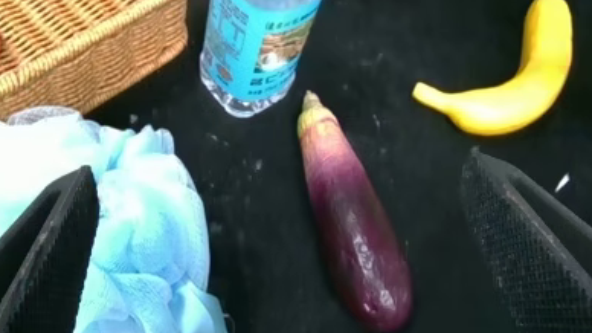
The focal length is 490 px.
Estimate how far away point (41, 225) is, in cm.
9.9
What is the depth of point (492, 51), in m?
0.415
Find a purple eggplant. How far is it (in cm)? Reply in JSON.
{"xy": [359, 242], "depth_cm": 28.5}
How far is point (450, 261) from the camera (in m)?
0.324
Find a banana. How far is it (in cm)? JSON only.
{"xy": [495, 110], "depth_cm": 35.7}
